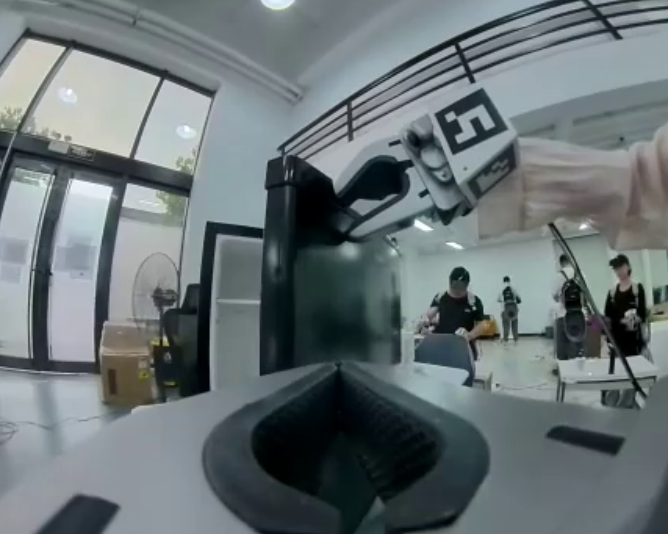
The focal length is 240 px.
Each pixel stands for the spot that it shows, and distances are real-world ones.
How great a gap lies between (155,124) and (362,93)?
3035 mm

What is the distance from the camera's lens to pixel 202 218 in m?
3.039

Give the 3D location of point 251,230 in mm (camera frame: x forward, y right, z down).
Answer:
(461, -169, -72)

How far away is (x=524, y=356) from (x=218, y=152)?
651.6 cm

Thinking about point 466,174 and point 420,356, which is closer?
point 466,174

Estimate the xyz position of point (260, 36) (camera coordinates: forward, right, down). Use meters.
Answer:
(2.950, -1.317, -3.993)

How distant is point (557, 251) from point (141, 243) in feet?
26.736

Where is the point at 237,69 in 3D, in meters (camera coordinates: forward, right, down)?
(3.060, -1.667, -3.304)

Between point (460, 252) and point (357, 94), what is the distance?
16.831 ft

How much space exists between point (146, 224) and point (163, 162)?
3.123 feet

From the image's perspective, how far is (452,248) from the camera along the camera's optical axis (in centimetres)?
610.7

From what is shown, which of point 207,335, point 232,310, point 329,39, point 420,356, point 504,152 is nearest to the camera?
point 504,152

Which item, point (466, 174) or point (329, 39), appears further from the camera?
point (329, 39)

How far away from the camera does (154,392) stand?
6.505 feet

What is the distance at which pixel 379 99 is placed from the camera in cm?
248.6

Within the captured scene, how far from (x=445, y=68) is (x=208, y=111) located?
3582mm

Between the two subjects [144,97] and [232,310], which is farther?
[144,97]

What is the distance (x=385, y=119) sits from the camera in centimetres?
237.6

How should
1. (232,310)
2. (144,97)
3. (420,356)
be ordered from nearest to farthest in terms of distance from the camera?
(232,310) → (420,356) → (144,97)

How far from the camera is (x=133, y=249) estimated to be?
2.510m

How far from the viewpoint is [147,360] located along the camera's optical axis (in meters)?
1.953

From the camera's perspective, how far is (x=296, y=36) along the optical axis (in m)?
3.007

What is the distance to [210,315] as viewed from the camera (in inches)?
14.86
